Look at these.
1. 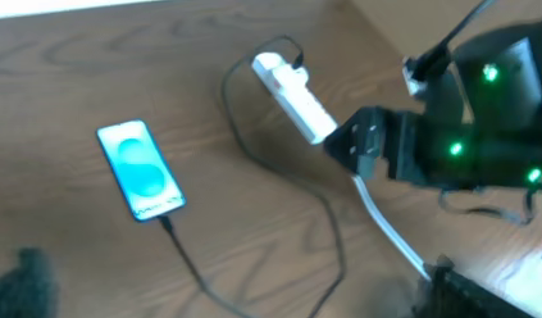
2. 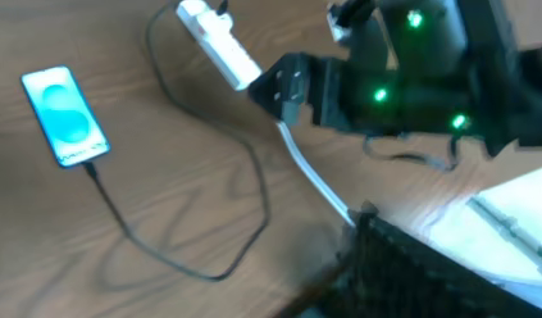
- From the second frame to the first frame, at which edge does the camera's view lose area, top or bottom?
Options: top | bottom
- bottom
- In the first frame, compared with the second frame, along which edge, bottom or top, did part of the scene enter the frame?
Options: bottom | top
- top
